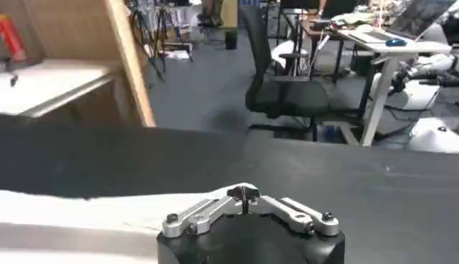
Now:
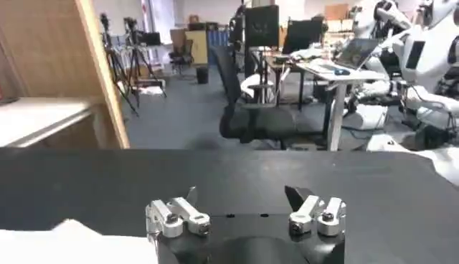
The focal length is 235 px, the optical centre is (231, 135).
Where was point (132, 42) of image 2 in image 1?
[159, 2]
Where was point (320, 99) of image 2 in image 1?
[358, 71]
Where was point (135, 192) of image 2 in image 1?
[142, 185]
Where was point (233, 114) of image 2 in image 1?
[261, 86]
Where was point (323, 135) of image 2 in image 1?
[359, 114]
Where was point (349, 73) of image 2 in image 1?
[405, 44]
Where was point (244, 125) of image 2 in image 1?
[273, 100]
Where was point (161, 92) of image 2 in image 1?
[187, 56]
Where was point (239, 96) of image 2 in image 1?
[268, 65]
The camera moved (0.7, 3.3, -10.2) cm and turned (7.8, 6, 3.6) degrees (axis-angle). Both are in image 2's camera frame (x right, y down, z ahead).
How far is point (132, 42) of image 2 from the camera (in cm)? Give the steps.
Match in image 1: (159, 2)
Lens distortion: small
With the camera's turn undone = (159, 2) rotated by (-7.8, -6, -3.6) degrees = (130, 43)
Disparity in x = 130 - 132 = -2 px, too small to triangulate
Depth by eye ~ 399.6 cm
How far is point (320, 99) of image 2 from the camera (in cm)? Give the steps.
Match in image 1: (358, 71)
Lens distortion: small
With the camera's turn undone = (358, 71) rotated by (-7.8, -6, -3.6) degrees = (322, 100)
Disparity in x = 322 - 320 = 2 px, too small to triangulate
Depth by eye ~ 365.6 cm
